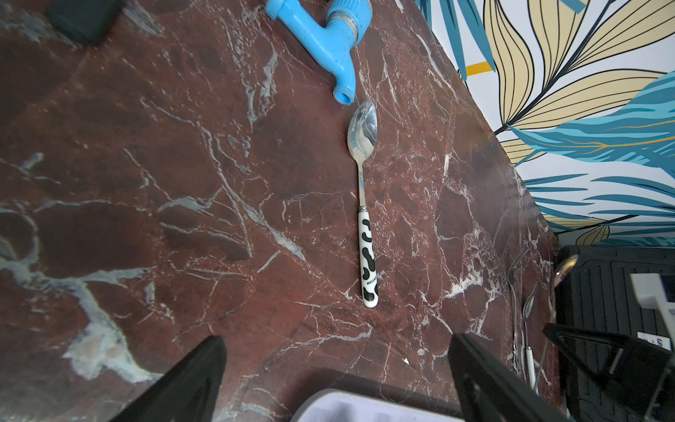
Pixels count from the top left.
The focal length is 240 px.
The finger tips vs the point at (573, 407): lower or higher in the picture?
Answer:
Higher
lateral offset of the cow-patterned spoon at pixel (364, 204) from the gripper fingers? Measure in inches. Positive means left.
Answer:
-1.1
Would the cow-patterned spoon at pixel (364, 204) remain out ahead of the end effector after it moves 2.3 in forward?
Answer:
Yes
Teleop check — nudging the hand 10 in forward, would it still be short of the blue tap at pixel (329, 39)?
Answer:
No
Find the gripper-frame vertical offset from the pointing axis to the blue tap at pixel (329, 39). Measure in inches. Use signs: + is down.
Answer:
-4.7
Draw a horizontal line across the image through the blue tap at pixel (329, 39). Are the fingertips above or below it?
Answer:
Below
